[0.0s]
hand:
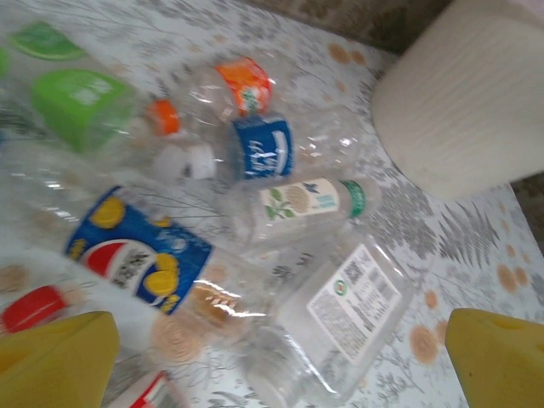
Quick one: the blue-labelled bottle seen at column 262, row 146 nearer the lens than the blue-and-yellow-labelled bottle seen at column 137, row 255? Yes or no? No
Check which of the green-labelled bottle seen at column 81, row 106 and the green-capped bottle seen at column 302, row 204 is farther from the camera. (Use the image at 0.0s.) The green-capped bottle
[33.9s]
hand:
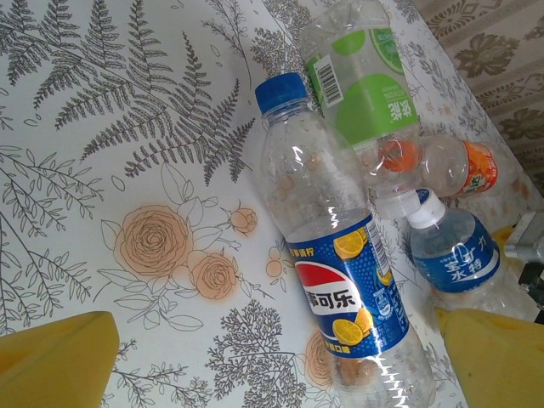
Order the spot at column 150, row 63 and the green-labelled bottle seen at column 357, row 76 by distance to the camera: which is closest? The spot at column 150, row 63
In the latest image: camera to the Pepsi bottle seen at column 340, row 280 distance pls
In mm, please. 188mm
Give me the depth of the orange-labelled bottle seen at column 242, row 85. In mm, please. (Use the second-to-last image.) 300mm
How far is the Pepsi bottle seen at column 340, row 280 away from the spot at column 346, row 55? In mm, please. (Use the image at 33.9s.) 151mm
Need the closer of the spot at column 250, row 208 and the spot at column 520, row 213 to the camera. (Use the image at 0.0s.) The spot at column 250, row 208
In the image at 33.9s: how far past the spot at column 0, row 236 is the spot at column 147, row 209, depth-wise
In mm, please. 37mm
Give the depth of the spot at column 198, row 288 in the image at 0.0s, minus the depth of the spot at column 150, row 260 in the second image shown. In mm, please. 31mm
